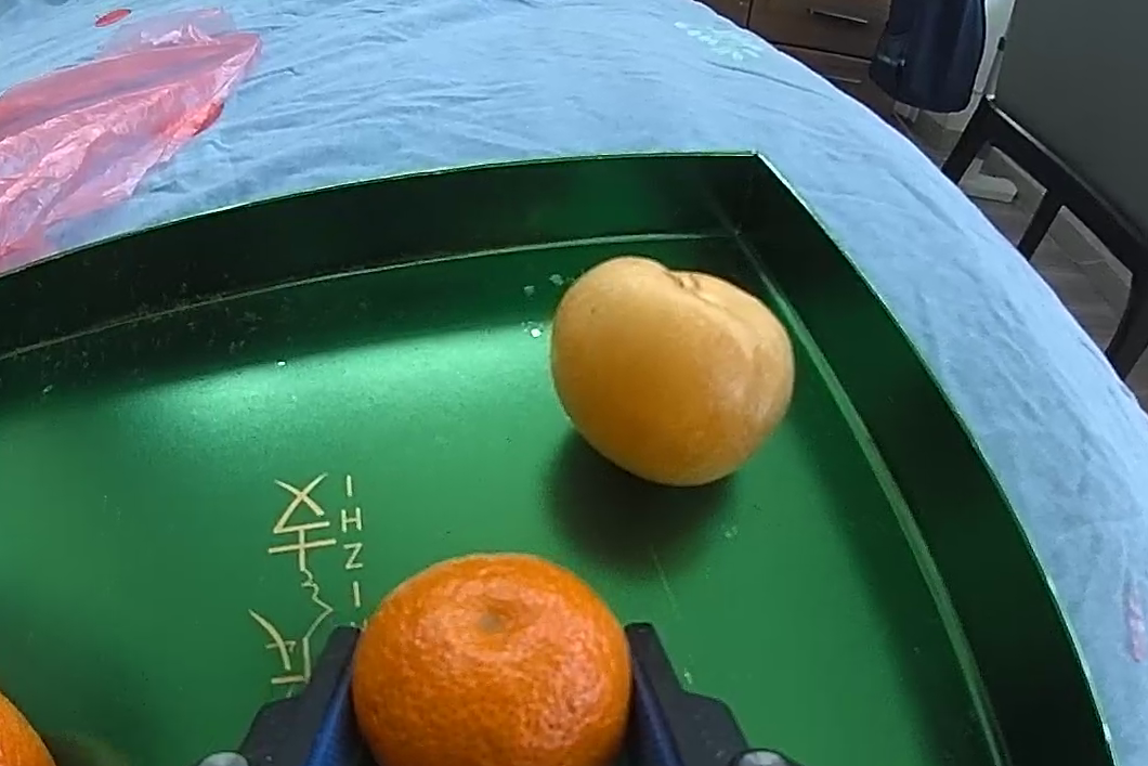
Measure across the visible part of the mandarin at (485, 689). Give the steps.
Physical size ≈ 4.4 cm
Edges: (352, 681), (631, 699)
Apparent size = √((631 − 352)² + (699 − 681)²) = 280 px
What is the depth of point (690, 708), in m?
0.093
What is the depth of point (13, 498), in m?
0.155
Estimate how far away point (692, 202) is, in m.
0.197
